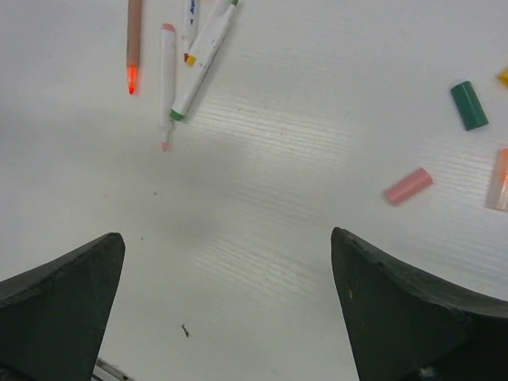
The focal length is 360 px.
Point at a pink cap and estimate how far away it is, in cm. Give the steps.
Location: (407, 187)
Edges: (387, 201), (429, 173)
Size in the image = sqrt((429 - 387)^2 + (201 - 173)^2) = 50 px
Physical size ≈ 3.2 cm
Depth = focal length * physical size / size in the image = 360 * 3.2 / 50 = 23.0 cm
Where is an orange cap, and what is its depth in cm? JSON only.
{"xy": [503, 179], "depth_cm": 22.3}
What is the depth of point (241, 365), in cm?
29.2
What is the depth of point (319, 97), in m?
0.27
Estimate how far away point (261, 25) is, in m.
0.29
